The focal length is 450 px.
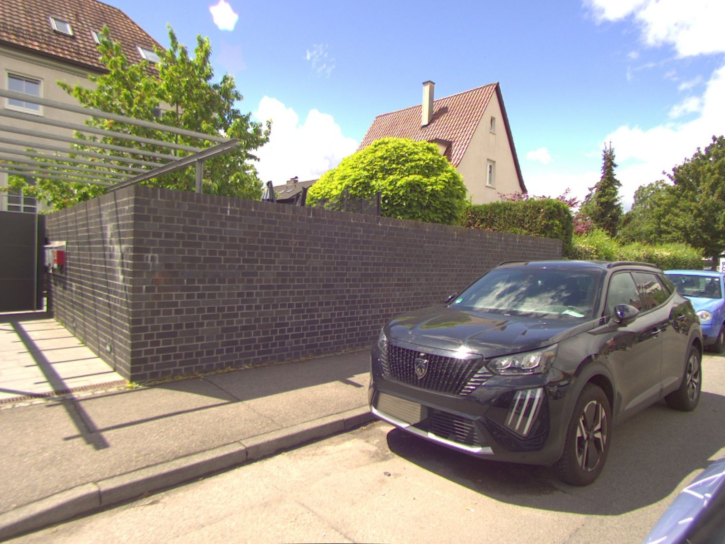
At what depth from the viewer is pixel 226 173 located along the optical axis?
40.5 ft

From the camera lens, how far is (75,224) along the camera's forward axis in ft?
21.8

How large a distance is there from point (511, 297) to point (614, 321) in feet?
5.05

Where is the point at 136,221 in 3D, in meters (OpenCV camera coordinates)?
(-2.33, -0.49, 4.49)

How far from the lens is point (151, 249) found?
4.59 m

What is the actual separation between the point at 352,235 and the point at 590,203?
730 inches

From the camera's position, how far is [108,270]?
17.3 feet

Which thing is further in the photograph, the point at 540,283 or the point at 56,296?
the point at 56,296

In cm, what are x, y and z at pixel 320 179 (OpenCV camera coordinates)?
(-103, -213, 1072)

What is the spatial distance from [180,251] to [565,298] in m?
4.67

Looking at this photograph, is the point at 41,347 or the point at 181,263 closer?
the point at 181,263

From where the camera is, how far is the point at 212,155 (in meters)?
5.86

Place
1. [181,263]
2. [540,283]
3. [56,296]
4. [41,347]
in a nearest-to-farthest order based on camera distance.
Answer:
[181,263], [540,283], [41,347], [56,296]

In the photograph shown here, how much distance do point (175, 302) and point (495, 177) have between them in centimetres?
2315

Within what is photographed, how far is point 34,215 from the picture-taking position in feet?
27.8

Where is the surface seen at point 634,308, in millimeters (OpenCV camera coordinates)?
(2579, 332, 4447)

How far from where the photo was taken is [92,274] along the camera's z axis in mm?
5843

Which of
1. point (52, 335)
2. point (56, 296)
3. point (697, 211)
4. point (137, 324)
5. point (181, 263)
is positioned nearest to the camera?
point (137, 324)

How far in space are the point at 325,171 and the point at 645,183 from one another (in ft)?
292

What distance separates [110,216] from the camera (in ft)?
16.9

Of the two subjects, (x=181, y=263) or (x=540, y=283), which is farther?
(x=540, y=283)

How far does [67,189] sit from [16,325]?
439 centimetres

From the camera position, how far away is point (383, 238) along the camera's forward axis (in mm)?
7049
